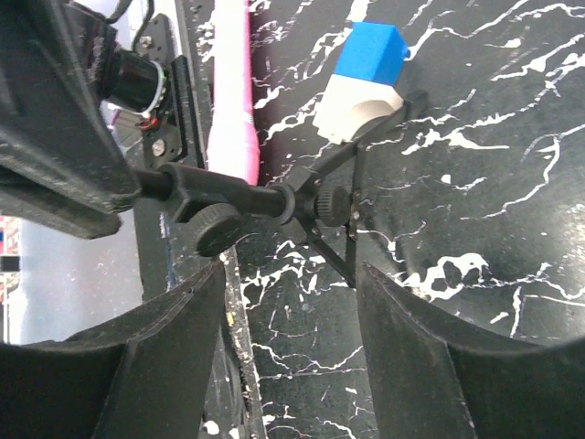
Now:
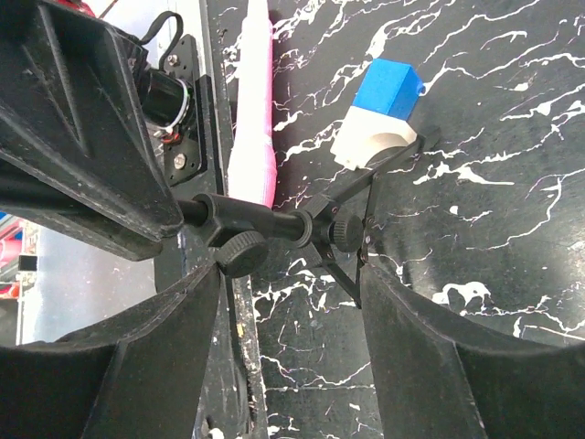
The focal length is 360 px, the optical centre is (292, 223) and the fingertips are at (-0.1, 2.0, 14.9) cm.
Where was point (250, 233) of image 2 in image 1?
[222, 205]
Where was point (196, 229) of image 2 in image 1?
[161, 203]
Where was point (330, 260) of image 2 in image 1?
[316, 236]
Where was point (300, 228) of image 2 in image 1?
[281, 202]
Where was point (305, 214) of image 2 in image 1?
[286, 187]
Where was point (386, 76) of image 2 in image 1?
[369, 39]
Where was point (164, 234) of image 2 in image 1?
[116, 204]
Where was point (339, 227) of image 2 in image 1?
[323, 199]
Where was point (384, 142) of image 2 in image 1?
[370, 112]
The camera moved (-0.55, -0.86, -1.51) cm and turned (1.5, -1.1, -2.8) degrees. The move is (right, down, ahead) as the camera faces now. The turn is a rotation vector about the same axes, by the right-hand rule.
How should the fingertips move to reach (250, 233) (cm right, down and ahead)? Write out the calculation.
Same point in image 1: (222, 205)
Lens distortion: small
Corrected for the turn = (222, 205) rotated by (-1.5, 1.1, 2.8) degrees = (230, 211)
Shift in y = 211 - 233 = -22 px
Pixels from centre = 211 - 223 = -12 px
Depth = (focal length · move down - pixels from centre · move ahead) / shift = (360 · (-0.86) - (-12) · (-1.51)) / (-22) = (-309.6 - 18.12) / (-22) = -327.72 / (-22) = 14.9 cm
Right of the camera = (x - centre x) · depth / focal length = (250 - 292) · 14.9 / 360 = -1.7 cm
Down from the camera = (y - centre y) · depth / focal length = (233 - 223) · 14.9 / 360 = 0.4 cm
Offset = (right, down, depth) - fingertips = (-1.7, 0.4, 14.9) - (-0.1, 2.0, 14.9) = (-1.6, -1.6, 0.0) cm
Between the fingers? maybe
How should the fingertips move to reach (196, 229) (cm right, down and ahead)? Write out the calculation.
Same point in image 1: (161, 203)
Lens distortion: small
Corrected for the turn = (161, 203) rotated by (-1.5, 1.1, 2.8) degrees = (170, 206)
Shift in x = 170 - 196 = -26 px
Pixels from centre = 170 - 292 = -122 px
Depth = (focal length · move right - pixels from centre · move ahead) / shift = (360 · (-0.55) - (-122) · (-1.51)) / (-26) = (-198 - 184.22) / (-26) = -382.22 / (-26) = 14.7 cm
Right of the camera = (x - centre x) · depth / focal length = (196 - 292) · 14.7 / 360 = -3.9 cm
Down from the camera = (y - centre y) · depth / focal length = (229 - 223) · 14.7 / 360 = 0.2 cm
Offset = (right, down, depth) - fingertips = (-3.9, 0.2, 14.7) - (-0.1, 2.0, 14.9) = (-3.8, -1.8, -0.2) cm
Between the fingers? maybe
